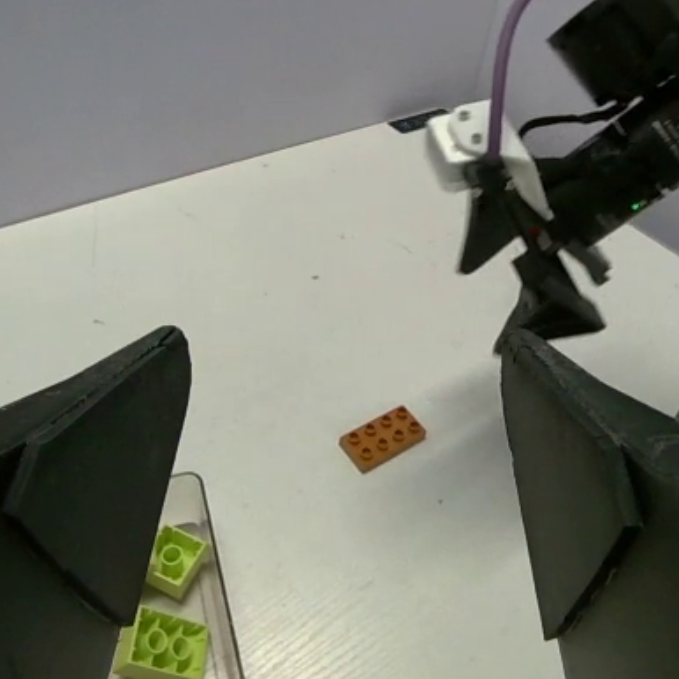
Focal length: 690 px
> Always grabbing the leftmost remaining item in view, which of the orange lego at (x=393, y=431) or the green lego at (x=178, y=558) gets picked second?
The orange lego
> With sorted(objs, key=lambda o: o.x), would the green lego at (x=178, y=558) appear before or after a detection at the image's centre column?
Before
